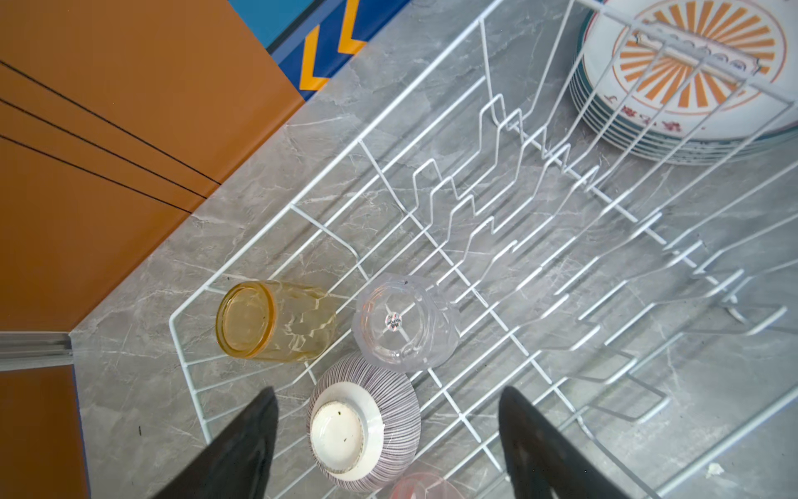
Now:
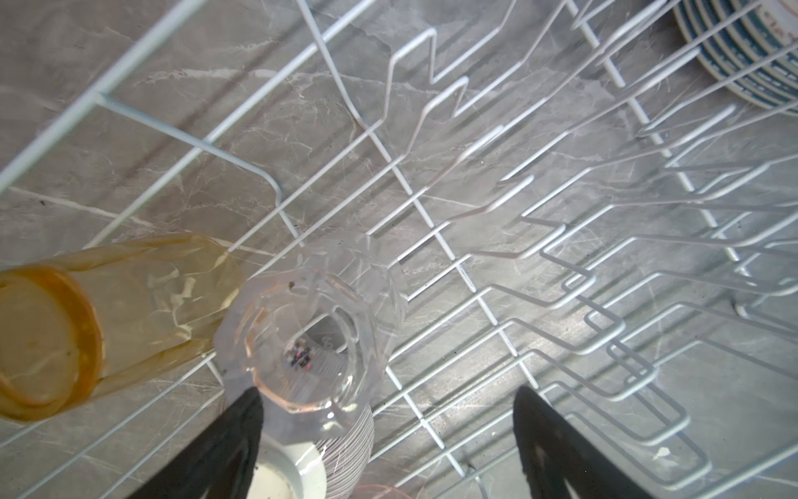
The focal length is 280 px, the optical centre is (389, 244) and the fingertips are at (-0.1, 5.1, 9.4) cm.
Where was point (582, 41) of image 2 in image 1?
[536, 150]
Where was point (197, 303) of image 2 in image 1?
[306, 325]
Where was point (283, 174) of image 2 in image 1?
[360, 247]
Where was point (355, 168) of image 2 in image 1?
[404, 238]
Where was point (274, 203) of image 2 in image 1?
[354, 264]
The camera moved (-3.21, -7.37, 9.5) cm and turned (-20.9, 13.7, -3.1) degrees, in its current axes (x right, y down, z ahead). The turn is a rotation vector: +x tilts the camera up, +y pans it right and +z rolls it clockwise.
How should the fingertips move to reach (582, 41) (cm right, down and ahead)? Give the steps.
In image 1: (536, 150)
Lens distortion: small
Corrected for the turn = (536, 150) rotated by (20.9, -13.7, 3.1) degrees = (487, 40)
Parallax in x = 487 - 582 = -95 px
Pixels from centre = 487 - 389 = 98 px
Depth = (focal length * move right - pixels from centre * move ahead) / parallax = (280 * (-3.21) - 98 * 9.5) / (-95) = (-898.8 - 931) / (-95) = -1829.8 / (-95) = 19.3 cm
Right of the camera: about 13.4 cm
Down from the camera: about -13.1 cm
From the fingertips = (right, down, depth) - fingertips = (13.4, -13.1, 19.3) - (-0.1, 5.1, 9.4) = (13.5, -18.2, 9.9) cm
Between the fingers? no
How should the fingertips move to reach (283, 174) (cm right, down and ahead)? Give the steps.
In image 1: (360, 247)
Lens distortion: small, but non-square pixels can throw off triangulation
Depth by eye: about 21.9 cm
Right of the camera: about -8.3 cm
Down from the camera: about -5.1 cm
From the fingertips = (right, down, depth) - fingertips = (-8.3, -5.1, 21.9) - (-0.1, 5.1, 9.4) = (-8.2, -10.2, 12.5) cm
Between the fingers? no
